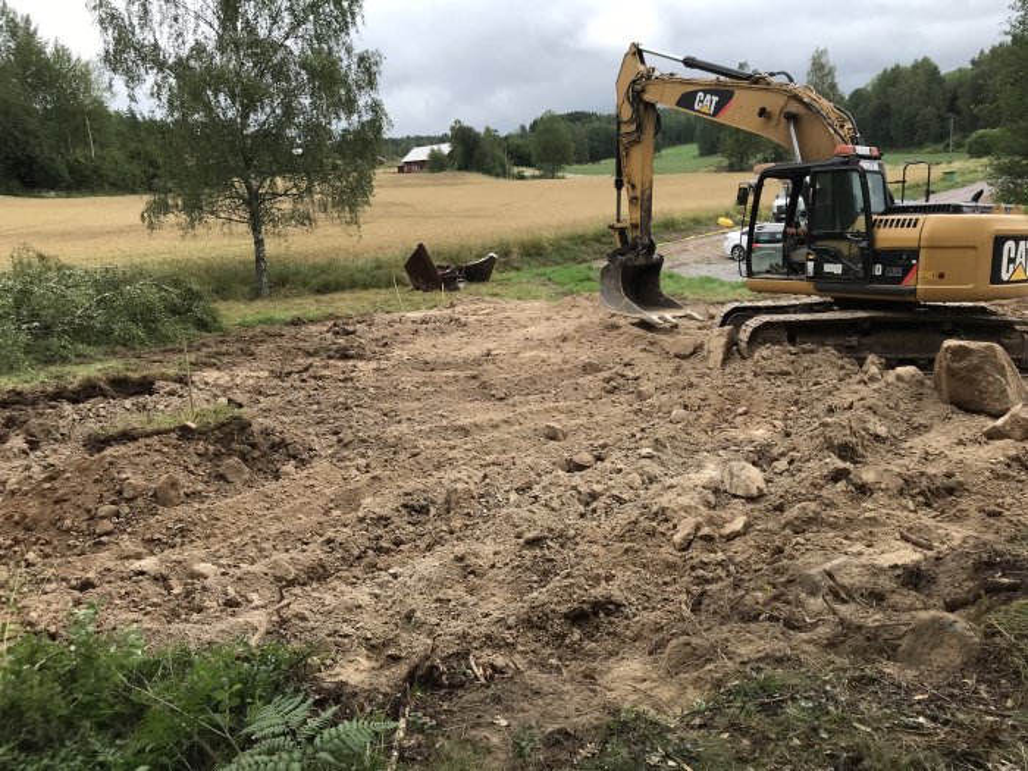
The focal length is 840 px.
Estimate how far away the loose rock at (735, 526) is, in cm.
516.8
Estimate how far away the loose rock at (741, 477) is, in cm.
580.7
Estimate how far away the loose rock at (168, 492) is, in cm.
632.8
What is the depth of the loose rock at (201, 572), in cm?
518.4
